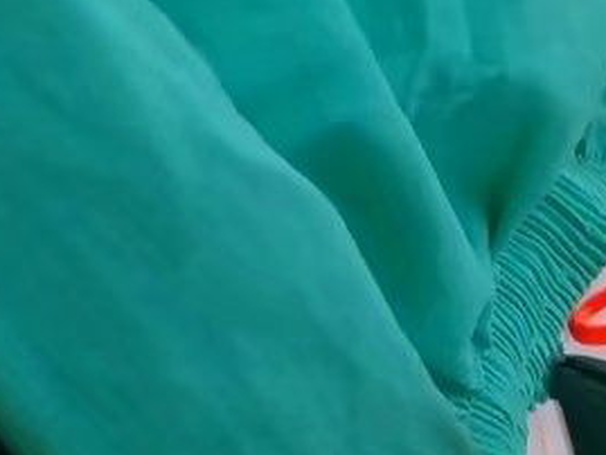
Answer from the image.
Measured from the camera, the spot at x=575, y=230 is 0.16m away.
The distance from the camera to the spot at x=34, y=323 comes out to 0.07m.
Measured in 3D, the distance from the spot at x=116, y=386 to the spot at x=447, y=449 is 0.04m.
